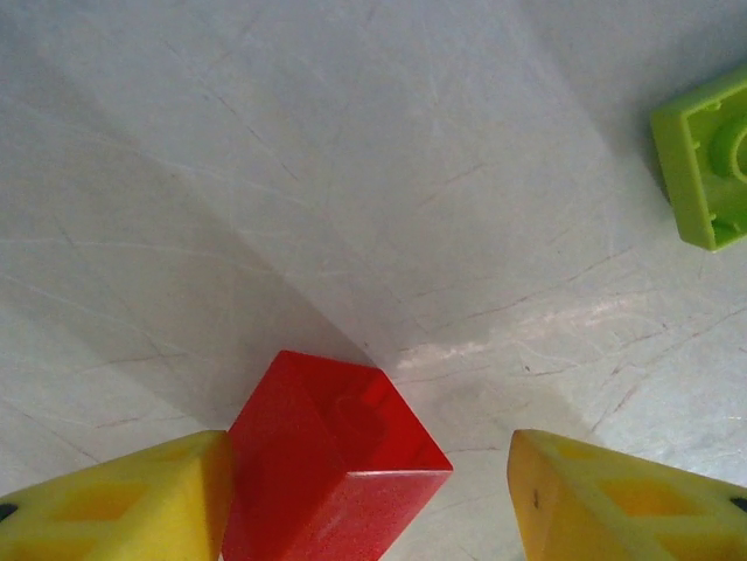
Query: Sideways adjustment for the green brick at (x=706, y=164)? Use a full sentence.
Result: Seen from the wrist camera, the green brick at (x=706, y=164) is offset from the fingertips by 6.9 cm right.
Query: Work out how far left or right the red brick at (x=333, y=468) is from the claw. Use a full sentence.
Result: The side offset from the fingertips to the red brick at (x=333, y=468) works out to 0.7 cm left.
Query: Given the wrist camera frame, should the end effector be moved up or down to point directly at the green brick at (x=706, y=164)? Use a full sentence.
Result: For the fingers to point right at the green brick at (x=706, y=164), the wrist-cam view says move up.
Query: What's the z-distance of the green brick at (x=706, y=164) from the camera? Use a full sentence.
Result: Along the camera's viewing axis, the green brick at (x=706, y=164) is 9.3 cm out.
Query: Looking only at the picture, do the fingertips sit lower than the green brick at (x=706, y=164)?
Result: Yes.
